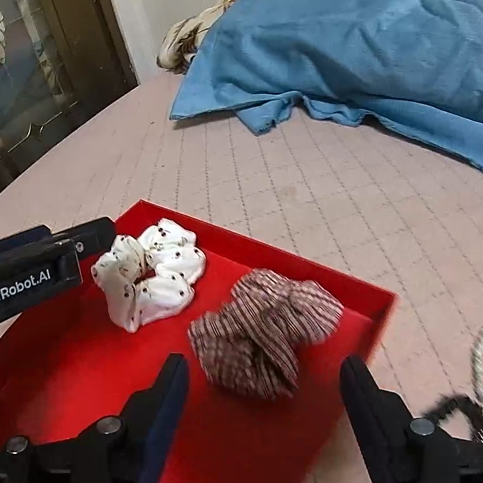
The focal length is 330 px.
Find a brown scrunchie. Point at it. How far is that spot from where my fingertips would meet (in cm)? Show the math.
Where the fingertips would meet: pixel (266, 365), depth ≈ 12.9 cm
Brown scrunchie: pixel (243, 346), depth ≈ 18.8 cm
Forward = object depth − fingertip depth = 18.8 − 12.9 = 5.9 cm
Right of the fingertips ≈ -1.3 cm
Down from the fingertips ≈ 0.5 cm
Total distance = √(forward² + right² + down²) = √(5.9² + (-1.3)² + 0.5²) = 6.1 cm
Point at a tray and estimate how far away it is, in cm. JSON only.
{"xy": [63, 368], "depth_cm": 21.6}
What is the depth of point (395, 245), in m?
0.258
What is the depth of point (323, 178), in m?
0.330
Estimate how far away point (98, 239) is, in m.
0.162
